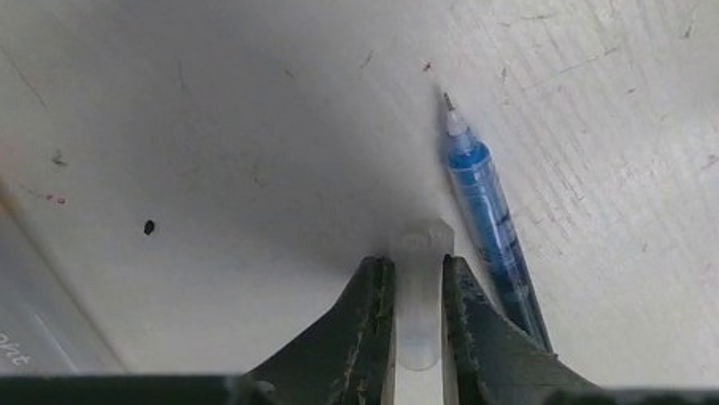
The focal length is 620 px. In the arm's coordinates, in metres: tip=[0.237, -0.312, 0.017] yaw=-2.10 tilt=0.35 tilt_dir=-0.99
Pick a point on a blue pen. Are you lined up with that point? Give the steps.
Blue pen: at (475, 178)
Where the gripper would land: (420, 262)
Offset right in the image ≈ 0.011 m
Offset up in the image ≈ 0.027 m
Image right, in the arm's axes = (cos(yaw), sin(yaw)) = (cos(-2.10), sin(-2.10)) = (-0.505, -0.863)
Image up, in the arm's axes = (-sin(yaw), cos(yaw)) = (0.863, -0.505)
Move = offset right · image right + offset up · image up = 0.011 · (-0.505, -0.863) + 0.027 · (0.863, -0.505) = (0.018, -0.023) m
New position = tip + move = (0.237, -0.312) + (0.018, -0.023) = (0.255, -0.335) m
Length of the move = √(0.018² + (-0.023)²) = 0.029 m
Lined up (within 0.02 m)? 0.029 ≥ 0.02, so no
